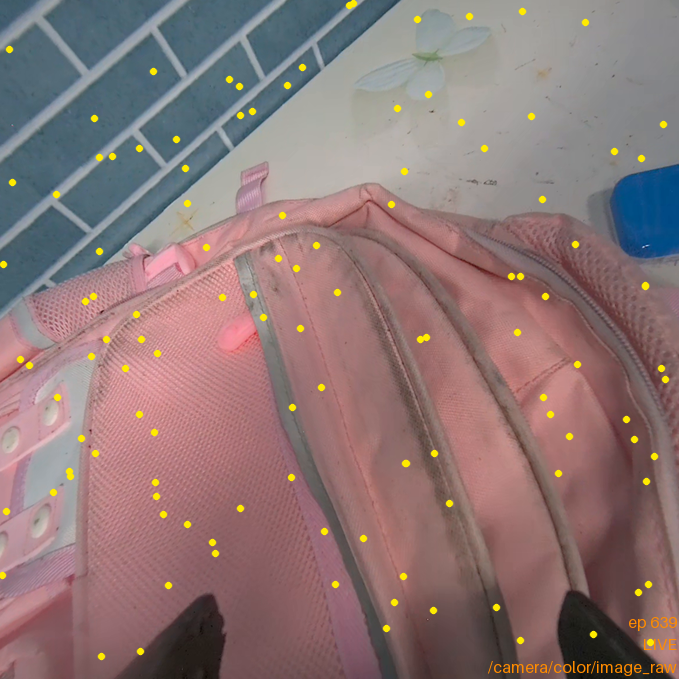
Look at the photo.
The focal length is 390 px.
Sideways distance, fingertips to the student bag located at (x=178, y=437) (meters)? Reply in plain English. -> About 0.089 meters to the left, I think.
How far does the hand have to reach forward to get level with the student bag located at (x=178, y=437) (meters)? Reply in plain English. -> 0.084 meters ahead.
